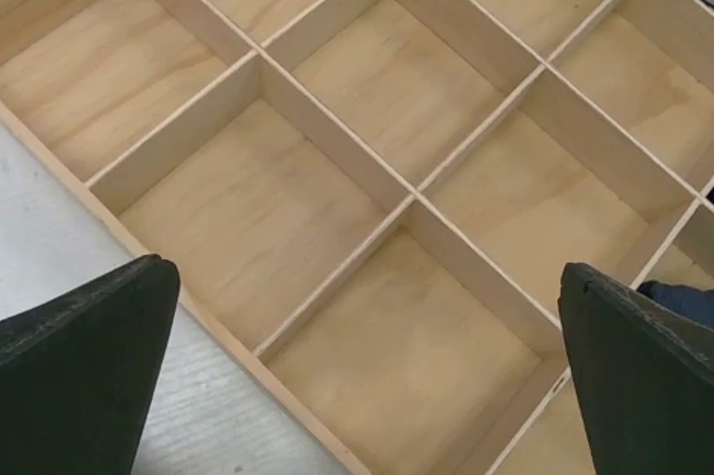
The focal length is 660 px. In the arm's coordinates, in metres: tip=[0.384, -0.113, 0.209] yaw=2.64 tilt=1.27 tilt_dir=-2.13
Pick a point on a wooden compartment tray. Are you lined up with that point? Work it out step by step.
Wooden compartment tray: at (365, 70)
Where the gripper would land, going straight down: (311, 379)
Offset right in the picture ~ 0.023 m
Offset up in the picture ~ 0.181 m
Picture right, in the arm's axes = (cos(yaw), sin(yaw)) = (cos(2.64), sin(2.64)) = (-0.877, 0.481)
Picture up, in the arm's axes = (-sin(yaw), cos(yaw)) = (-0.481, -0.877)
Move = offset right * picture right + offset up * picture up = 0.023 * (-0.877, 0.481) + 0.181 * (-0.481, -0.877) = (-0.107, -0.148) m
Target = tip + move = (0.384, -0.113) + (-0.107, -0.148) = (0.277, -0.261) m
Length of the move = sqrt((-0.107)**2 + (-0.148)**2) = 0.183 m
Lined up (within 0.02 m)? 0.183 >= 0.02, so no
